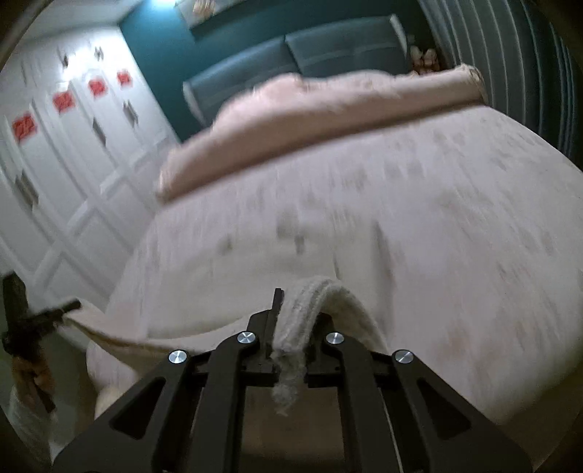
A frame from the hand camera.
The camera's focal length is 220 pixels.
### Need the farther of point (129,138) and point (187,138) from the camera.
point (187,138)

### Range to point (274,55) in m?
about 1.29 metres

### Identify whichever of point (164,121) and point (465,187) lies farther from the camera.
point (164,121)

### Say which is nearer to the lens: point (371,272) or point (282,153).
point (371,272)

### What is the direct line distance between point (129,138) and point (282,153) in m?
about 1.40 metres

